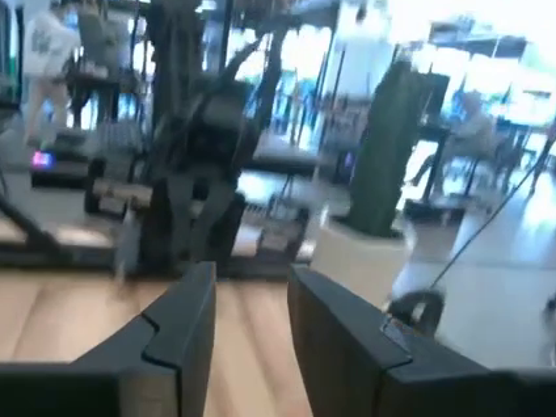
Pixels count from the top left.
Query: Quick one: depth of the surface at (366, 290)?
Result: roughly 61.1 cm
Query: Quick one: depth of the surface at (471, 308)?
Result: roughly 274.9 cm
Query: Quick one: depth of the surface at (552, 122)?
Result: roughly 481.9 cm
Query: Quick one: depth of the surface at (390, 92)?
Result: roughly 57.0 cm
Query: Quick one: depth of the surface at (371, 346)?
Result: roughly 6.6 cm
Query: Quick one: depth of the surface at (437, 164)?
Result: roughly 495.7 cm
